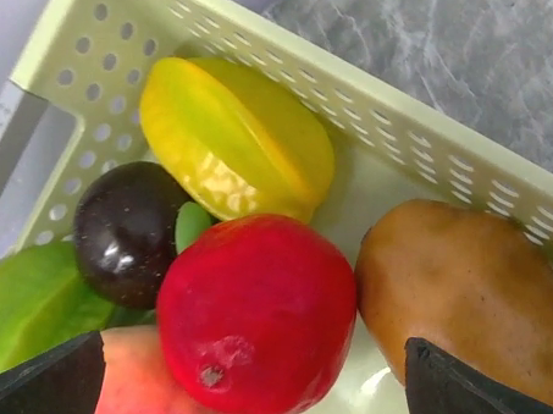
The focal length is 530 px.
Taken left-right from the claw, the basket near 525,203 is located 8 centimeters right.
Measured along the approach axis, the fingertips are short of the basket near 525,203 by 4 centimeters.
